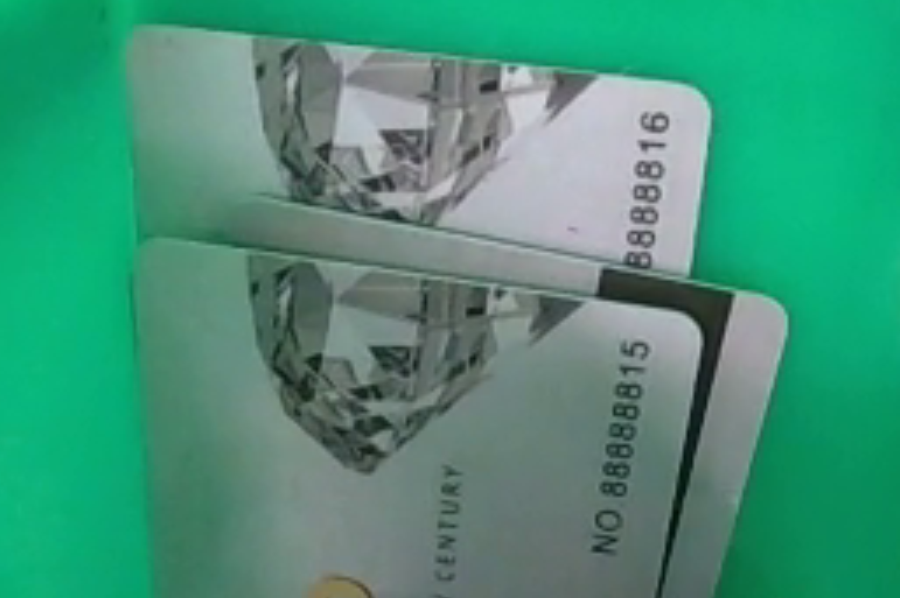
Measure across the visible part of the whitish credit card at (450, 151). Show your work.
Physical size ≈ 5.5 cm
Edges: (135, 130), (701, 169)
Size in pixels = √((701 − 135)² + (169 − 130)²) = 567 px
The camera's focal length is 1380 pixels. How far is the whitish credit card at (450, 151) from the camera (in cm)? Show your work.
Distance = focal length × physical size / size in pixels = 1380 × 5.5 / 567 = 13.4 cm
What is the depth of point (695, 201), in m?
0.133
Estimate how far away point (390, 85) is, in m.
0.130
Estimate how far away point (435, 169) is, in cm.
13.4
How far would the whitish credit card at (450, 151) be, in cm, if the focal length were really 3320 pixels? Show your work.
Distance = focal length × physical size / size in pixels = 3320 × 5.5 / 567 = 32.2 cm
